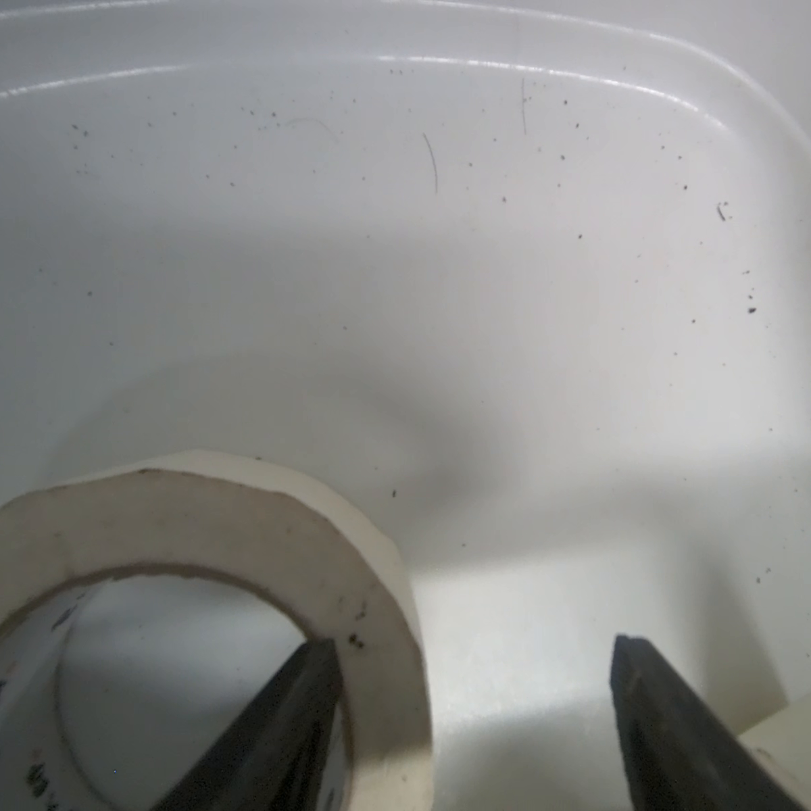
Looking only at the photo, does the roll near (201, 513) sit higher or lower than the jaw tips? higher
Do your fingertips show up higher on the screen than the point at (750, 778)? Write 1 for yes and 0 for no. 1
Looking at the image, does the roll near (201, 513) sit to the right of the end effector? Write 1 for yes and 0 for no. 0
